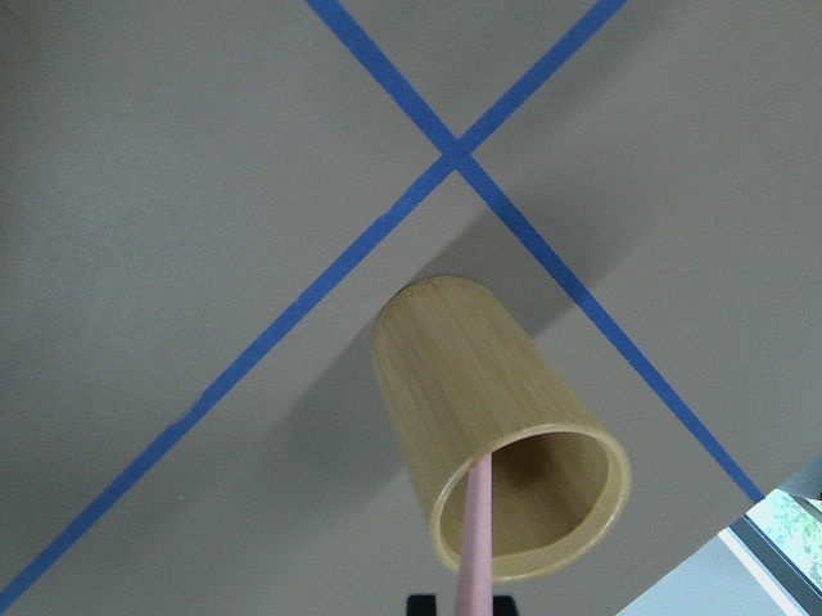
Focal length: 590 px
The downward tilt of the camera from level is 60 deg.
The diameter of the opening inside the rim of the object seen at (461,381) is 0.074 metres.
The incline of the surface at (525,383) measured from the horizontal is 90 deg.
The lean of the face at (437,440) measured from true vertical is 1 deg.
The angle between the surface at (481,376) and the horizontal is 90 deg.
